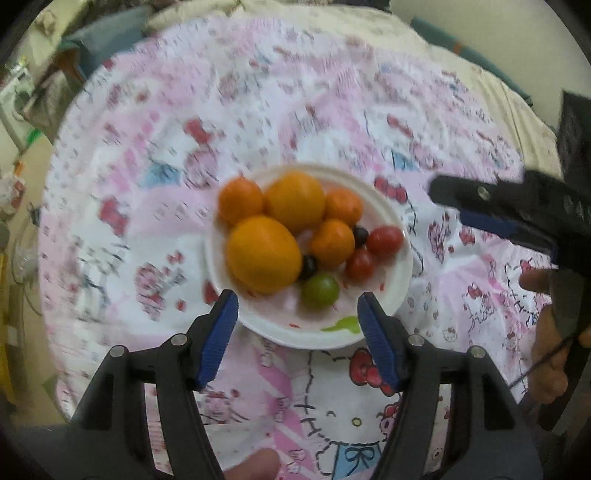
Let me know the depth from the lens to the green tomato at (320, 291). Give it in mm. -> 188 mm.
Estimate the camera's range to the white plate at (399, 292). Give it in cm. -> 19.1 cm.
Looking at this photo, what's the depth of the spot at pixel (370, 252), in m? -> 0.209 m.
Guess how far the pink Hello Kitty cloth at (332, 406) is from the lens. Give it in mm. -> 160 mm.
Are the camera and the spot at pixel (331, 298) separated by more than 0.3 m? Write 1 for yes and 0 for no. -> 0
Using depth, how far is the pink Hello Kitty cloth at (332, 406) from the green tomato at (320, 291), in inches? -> 4.3 in.
